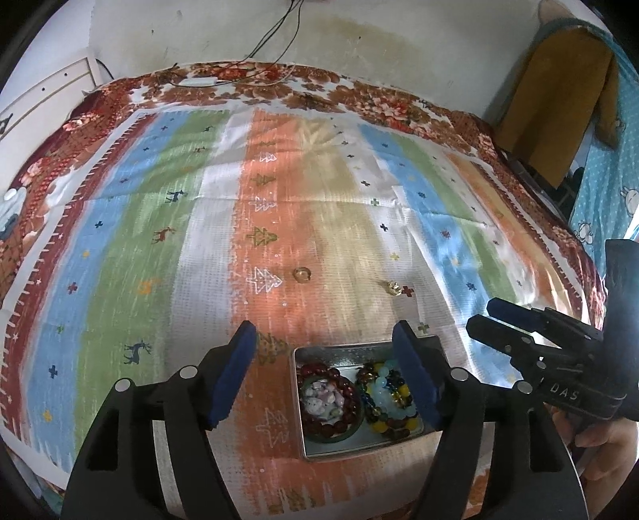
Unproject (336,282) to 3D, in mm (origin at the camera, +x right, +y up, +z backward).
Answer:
(16, -23, -304)

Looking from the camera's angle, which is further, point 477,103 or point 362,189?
point 477,103

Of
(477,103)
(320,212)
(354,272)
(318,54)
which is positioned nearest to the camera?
(354,272)

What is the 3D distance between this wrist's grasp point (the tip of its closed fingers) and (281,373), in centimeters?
12.3

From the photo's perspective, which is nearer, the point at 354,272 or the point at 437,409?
the point at 437,409

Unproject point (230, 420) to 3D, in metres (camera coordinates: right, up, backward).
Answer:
(-0.083, -0.139, -0.175)

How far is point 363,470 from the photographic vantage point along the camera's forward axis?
0.169 m

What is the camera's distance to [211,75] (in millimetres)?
649

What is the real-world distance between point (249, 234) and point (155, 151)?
0.318m

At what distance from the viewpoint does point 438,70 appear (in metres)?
0.801

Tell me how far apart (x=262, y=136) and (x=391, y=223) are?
1.126 ft

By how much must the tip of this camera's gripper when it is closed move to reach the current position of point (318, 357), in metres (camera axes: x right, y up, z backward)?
(-0.004, -0.046, -0.071)

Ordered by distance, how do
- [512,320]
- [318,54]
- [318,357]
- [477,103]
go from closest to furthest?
[512,320] → [318,357] → [318,54] → [477,103]

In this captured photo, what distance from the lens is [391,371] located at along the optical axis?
23.5cm

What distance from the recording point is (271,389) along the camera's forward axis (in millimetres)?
206

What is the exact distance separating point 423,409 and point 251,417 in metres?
0.174

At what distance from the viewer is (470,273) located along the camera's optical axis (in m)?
0.387

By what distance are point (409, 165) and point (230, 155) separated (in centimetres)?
43.4

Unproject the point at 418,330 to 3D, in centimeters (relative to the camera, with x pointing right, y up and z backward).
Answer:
(11.9, -8.3, -28.5)

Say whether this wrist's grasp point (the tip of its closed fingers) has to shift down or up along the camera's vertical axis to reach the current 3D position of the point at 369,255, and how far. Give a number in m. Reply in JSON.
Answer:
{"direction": "up", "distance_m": 0.048}

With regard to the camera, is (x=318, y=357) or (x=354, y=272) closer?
(x=318, y=357)

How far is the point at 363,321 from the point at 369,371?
62 millimetres

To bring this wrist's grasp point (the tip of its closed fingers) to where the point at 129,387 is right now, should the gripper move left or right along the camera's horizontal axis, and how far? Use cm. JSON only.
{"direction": "left", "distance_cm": 7.0}

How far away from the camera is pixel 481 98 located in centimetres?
90.1

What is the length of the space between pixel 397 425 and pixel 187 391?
0.716 ft

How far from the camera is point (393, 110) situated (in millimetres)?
804

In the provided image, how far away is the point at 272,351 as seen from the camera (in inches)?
9.19
